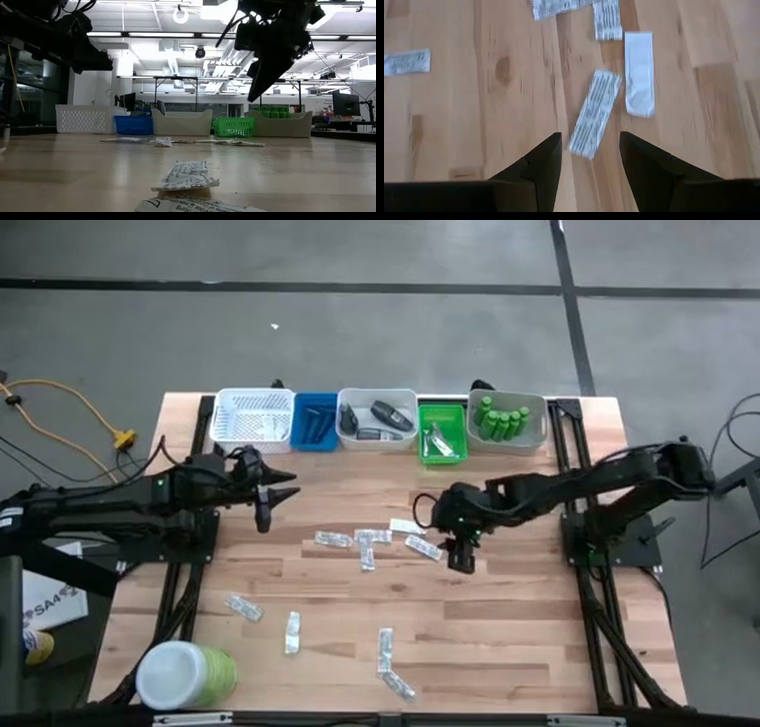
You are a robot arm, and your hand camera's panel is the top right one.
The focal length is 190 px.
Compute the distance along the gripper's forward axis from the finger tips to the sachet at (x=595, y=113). The sachet at (x=595, y=113): 8 cm.
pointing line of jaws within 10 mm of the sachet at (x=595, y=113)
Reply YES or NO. NO
